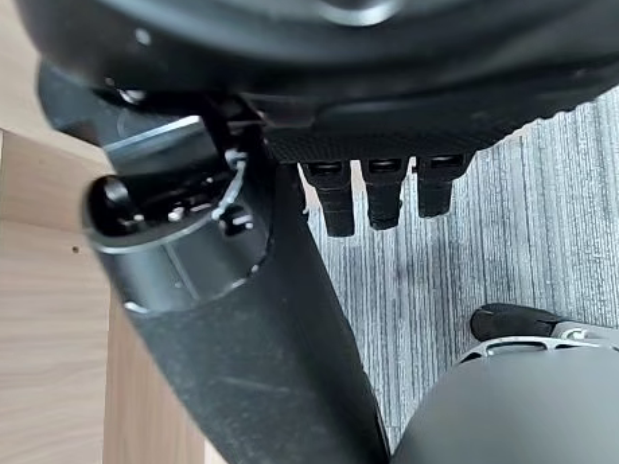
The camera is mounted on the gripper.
Q: Along the camera's optical axis, how much farther is point [494, 312] than point [281, 223]?
A: 18.5 in
Q: Is point [306, 297] further back in the scene than point [195, 77]?
A: yes
Q: Which is nearer to us in this shot, point [565, 420] or point [273, 257]?
A: point [273, 257]
